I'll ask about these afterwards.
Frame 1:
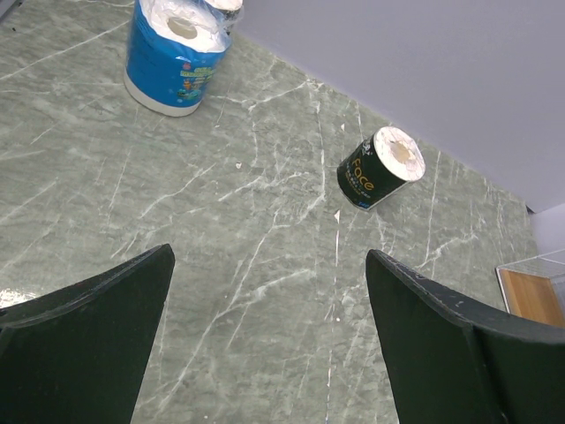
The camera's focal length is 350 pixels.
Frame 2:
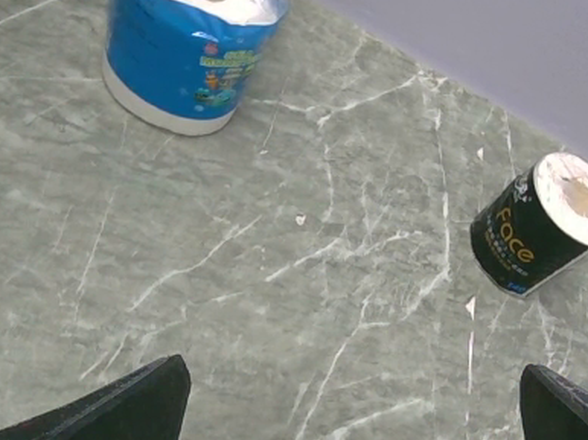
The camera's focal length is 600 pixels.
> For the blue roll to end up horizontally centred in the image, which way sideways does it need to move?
right
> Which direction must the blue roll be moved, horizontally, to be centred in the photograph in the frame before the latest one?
right
